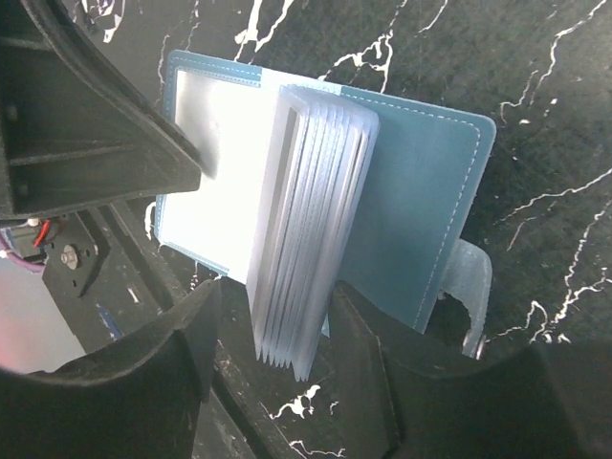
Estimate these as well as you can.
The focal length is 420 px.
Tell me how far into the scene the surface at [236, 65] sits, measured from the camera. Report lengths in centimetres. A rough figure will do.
18 cm from the camera.
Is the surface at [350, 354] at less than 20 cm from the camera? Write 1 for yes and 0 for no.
1
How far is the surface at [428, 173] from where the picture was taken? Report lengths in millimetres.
It's 140 mm away.
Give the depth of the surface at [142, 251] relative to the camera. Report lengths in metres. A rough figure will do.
Somewhere near 0.27 m.
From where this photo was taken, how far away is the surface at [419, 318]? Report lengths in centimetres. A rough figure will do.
Depth: 15 cm.
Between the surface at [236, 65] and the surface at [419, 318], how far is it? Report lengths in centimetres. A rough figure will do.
Approximately 13 cm.
